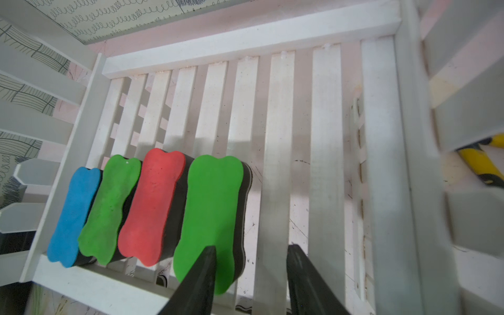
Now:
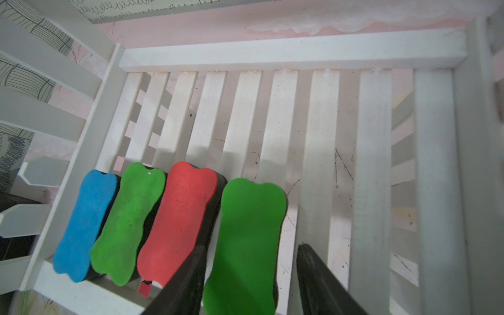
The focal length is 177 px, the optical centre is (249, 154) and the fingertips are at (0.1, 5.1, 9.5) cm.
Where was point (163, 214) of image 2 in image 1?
[139, 196]
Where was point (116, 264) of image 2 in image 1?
[100, 246]
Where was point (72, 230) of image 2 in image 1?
[62, 221]
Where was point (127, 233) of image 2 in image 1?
[109, 217]
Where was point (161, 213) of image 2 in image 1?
[137, 195]
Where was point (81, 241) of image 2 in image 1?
[71, 230]
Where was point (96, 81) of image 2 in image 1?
[82, 88]
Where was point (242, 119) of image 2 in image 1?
[211, 106]
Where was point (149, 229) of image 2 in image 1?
[127, 211]
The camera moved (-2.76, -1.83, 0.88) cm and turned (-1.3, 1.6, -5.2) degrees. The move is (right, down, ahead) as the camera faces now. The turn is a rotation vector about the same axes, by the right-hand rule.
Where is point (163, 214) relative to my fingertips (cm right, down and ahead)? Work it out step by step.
In image 1: (139, 196)
Lens distortion: small
Without the rotation = (139, 196) rotated by (1.3, -1.6, 5.2) degrees = (129, 182)
Shift in x = 129 - 163 = -34 px
Pixels from centre = 129 - 249 = -120 px
Depth = (focal length · move right - pixels from centre · move ahead) / shift = (177 · (-2.76) - (-120) · 0.88) / (-34) = (-488.52 - (-105.6)) / (-34) = -382.92 / (-34) = 11.3 cm
Right of the camera ≈ -5.5 cm
Down from the camera ≈ 3.6 cm
From the fingertips = (right, down, depth) - fingertips = (-5.5, 3.6, 11.3) - (0.1, 5.1, 9.5) = (-5.6, -1.5, 1.8) cm
If I closed now, would that point be between the fingertips? no
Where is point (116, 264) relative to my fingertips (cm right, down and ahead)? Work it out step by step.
In image 1: (100, 246)
Lens distortion: small
Without the rotation = (100, 246) rotated by (1.3, -1.6, 5.2) degrees = (85, 229)
Shift in y = 229 - 264 = -35 px
Pixels from centre = 229 - 154 = 75 px
Depth = (focal length · move down - pixels from centre · move ahead) / shift = (177 · (-1.83) - 75 · 0.88) / (-35) = (-323.91 - 66) / (-35) = -389.91 / (-35) = 11.1 cm
Right of the camera ≈ -8.4 cm
Down from the camera ≈ 6.5 cm
From the fingertips = (right, down, depth) - fingertips = (-8.4, 6.5, 11.1) - (0.1, 5.1, 9.5) = (-8.5, 1.4, 1.6) cm
If I closed now, would that point be between the fingertips? no
